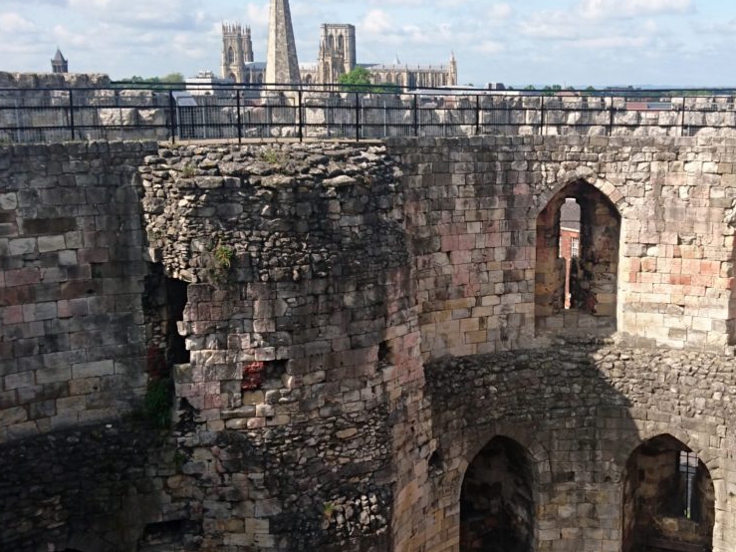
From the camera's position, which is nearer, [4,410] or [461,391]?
[4,410]

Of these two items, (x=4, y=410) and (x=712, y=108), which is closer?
(x=4, y=410)

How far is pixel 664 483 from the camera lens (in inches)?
652

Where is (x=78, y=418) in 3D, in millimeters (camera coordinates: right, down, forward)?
(-3468, 1722, 12483)

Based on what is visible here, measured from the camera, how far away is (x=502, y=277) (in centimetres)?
1554

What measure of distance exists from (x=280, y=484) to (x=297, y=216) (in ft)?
10.5

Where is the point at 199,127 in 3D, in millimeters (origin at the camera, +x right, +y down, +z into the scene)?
(-2342, -2084, 14497)

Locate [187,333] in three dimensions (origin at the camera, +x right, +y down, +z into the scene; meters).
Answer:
(-2.09, 0.67, 12.04)

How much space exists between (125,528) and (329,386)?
2.93 metres

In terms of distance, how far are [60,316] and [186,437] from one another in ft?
6.77

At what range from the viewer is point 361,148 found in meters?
13.2

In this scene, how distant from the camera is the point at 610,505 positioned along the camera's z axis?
15515mm

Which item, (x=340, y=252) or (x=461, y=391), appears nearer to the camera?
(x=340, y=252)

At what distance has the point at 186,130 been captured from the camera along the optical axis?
49.2 ft

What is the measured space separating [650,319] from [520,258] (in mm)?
2245

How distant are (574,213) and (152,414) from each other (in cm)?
2141

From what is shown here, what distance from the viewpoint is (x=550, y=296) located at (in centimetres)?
1621

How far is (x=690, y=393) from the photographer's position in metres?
14.8

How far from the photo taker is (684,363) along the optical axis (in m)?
15.0

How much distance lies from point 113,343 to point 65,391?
2.57ft

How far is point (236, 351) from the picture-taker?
12.1 meters
